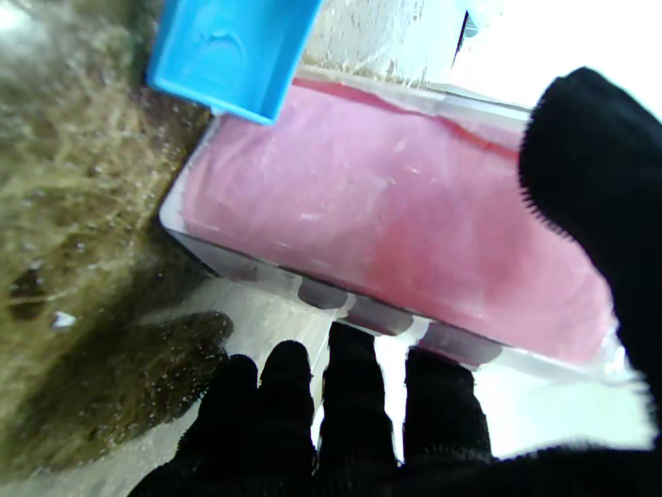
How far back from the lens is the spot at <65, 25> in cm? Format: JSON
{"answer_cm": 6.5}
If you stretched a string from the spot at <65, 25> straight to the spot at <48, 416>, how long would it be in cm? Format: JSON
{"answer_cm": 7.9}
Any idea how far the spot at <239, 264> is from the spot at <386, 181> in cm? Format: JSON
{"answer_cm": 4.6}
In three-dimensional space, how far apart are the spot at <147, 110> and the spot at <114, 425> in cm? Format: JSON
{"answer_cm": 8.5}
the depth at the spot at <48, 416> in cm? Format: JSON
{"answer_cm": 8.7}
